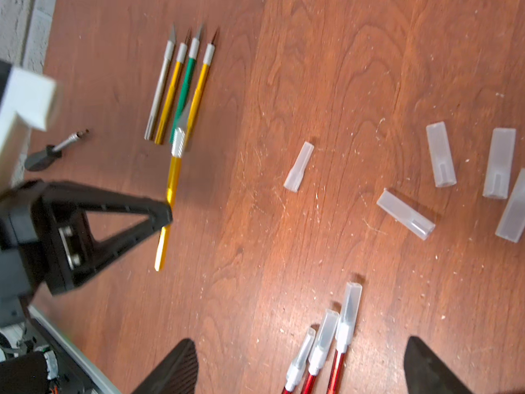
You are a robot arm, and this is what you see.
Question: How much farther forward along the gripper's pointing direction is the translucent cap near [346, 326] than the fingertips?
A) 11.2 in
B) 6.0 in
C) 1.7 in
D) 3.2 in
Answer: D)

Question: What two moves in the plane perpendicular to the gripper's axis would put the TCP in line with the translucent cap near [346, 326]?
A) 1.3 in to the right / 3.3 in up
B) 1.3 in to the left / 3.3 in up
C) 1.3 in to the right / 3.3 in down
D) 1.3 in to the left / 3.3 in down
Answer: C)

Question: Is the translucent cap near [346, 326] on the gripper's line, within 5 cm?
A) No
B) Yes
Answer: A)

